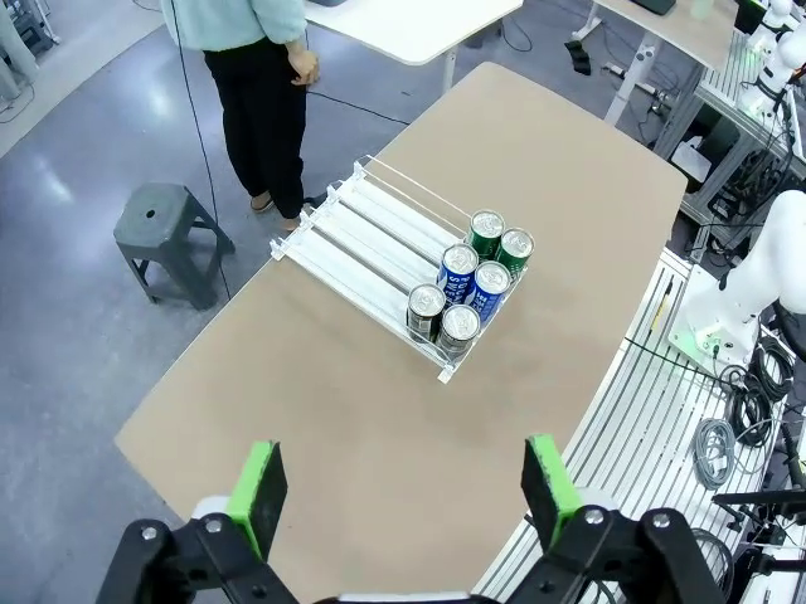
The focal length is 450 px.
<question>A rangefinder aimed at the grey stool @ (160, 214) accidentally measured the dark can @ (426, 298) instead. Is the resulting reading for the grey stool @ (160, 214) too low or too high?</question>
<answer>too low</answer>
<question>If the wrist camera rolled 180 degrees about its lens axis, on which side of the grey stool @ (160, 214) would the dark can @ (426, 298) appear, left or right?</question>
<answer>left</answer>
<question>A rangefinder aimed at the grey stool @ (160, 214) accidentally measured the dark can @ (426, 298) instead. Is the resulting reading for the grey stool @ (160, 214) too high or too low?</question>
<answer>too low</answer>
